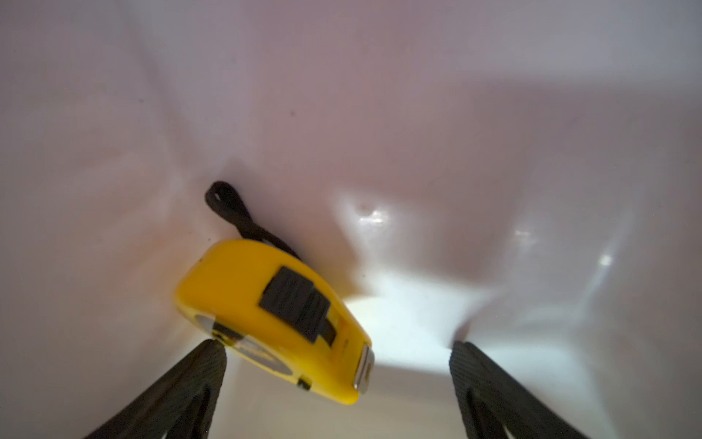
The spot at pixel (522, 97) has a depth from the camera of 2 inches.
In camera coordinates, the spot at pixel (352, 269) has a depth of 3 inches.
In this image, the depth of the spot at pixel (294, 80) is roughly 2 inches.
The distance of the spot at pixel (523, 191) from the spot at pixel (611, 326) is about 2 inches.
